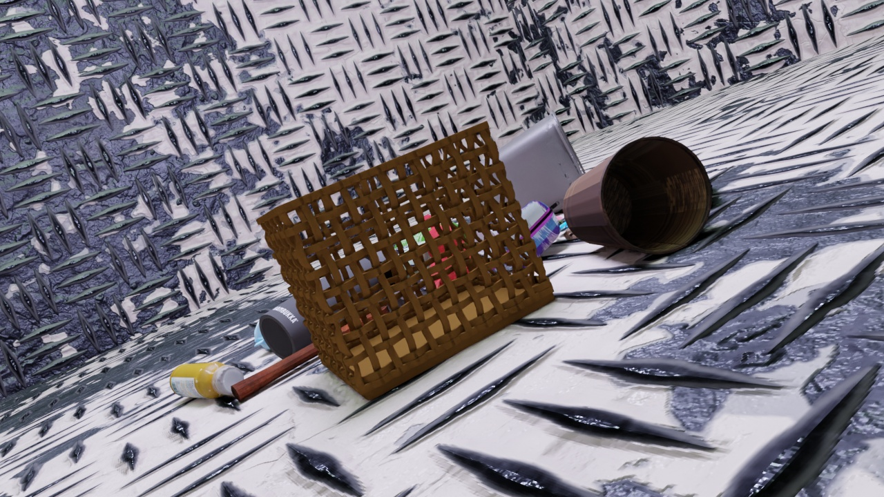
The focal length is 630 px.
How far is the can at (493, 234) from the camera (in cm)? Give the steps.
Edges: (476, 235), (513, 235)
Physical size across the view ~ 6.9 cm
Size in the image = 513 - 476 = 37 px
Depth = focal length * physical size / size in the image = 630 * 6.9 / 37 = 117.5 cm
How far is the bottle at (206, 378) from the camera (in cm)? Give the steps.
Edges: (169, 378), (244, 378)
Physical size across the view ~ 11.1 cm
Size in the image = 244 - 169 = 75 px
Depth = focal length * physical size / size in the image = 630 * 11.1 / 75 = 93.2 cm
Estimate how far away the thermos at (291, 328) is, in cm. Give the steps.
Edges: (255, 335), (371, 265)
Physical size across the view ~ 22.2 cm
Size in the image = sqrt((371 - 255)**2 + (335 - 265)**2) = 135 px
Depth = focal length * physical size / size in the image = 630 * 22.2 / 135 = 103.6 cm
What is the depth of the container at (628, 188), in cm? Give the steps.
Edges: (564, 195), (712, 195)
Physical size across the view ~ 18.3 cm
Size in the image = 712 - 564 = 148 px
Depth = focal length * physical size / size in the image = 630 * 18.3 / 148 = 77.9 cm
